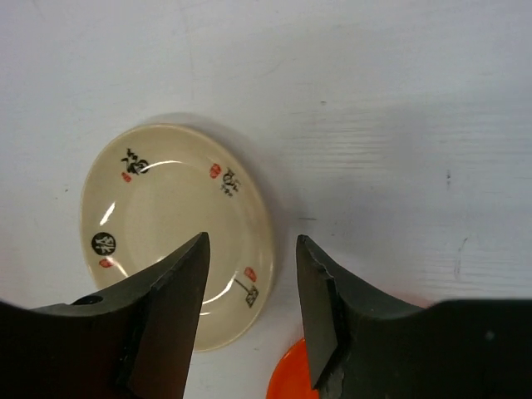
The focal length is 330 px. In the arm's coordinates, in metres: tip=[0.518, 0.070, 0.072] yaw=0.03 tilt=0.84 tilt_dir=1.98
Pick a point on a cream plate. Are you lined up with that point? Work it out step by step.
Cream plate: pixel (158, 224)
Where the gripper would land, going straight down: (286, 222)
Gap right in the image ≈ -0.093 m
Gap up in the image ≈ -0.007 m
Image right, in the arm's axes = (cos(yaw), sin(yaw)) = (cos(0.03), sin(0.03)) = (1.000, 0.030)
Image up, in the arm's axes = (-sin(yaw), cos(yaw)) = (-0.030, 1.000)
Move = gap right × image right + gap up × image up = -0.093 × (1.000, 0.030) + (-0.007) × (-0.030, 1.000) = (-0.093, -0.010) m
Goal = tip + move = (0.518, 0.070) + (-0.093, -0.010) = (0.425, 0.060) m
Length of the move = √((-0.093)² + (-0.010)²) = 0.094 m
Lined up (within 0.02 m)? 0.094 ≥ 0.02, so no
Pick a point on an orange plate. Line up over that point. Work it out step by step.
Orange plate: pixel (287, 382)
Where the gripper would land, going straight down: (286, 222)
Gap right in the image ≈ 0.003 m
Gap up in the image ≈ -0.099 m
Image right, in the arm's axes = (cos(yaw), sin(yaw)) = (cos(0.03), sin(0.03)) = (1.000, 0.030)
Image up, in the arm's axes = (-sin(yaw), cos(yaw)) = (-0.030, 1.000)
Move = gap right × image right + gap up × image up = 0.003 × (1.000, 0.030) + (-0.099) × (-0.030, 1.000) = (0.006, -0.099) m
Goal = tip + move = (0.518, 0.070) + (0.006, -0.099) = (0.524, -0.029) m
Length of the move = √(0.006² + (-0.099)²) = 0.099 m
Lined up to begin with (within 0.02 m)? 0.099 ≥ 0.02, so no
